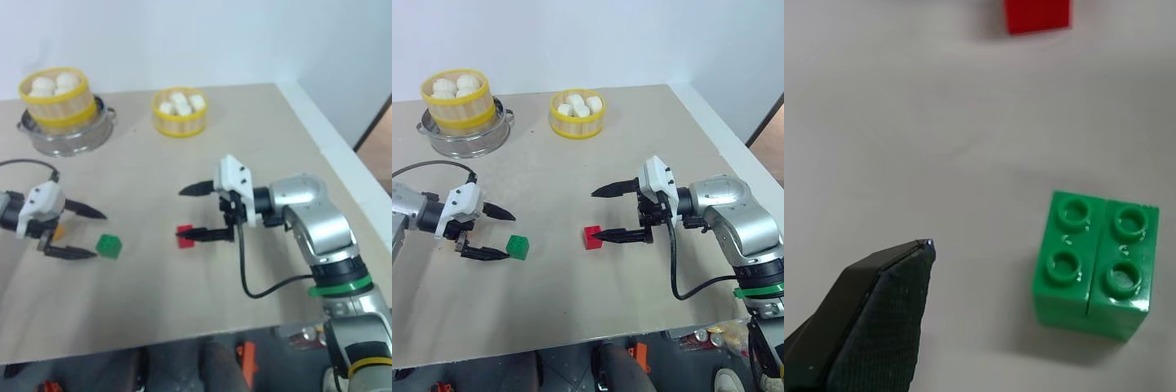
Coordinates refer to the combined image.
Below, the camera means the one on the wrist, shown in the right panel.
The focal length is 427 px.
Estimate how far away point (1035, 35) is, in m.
0.19
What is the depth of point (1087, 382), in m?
0.13
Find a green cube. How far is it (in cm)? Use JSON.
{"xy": [1095, 261], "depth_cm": 11.8}
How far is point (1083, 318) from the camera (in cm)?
12.4
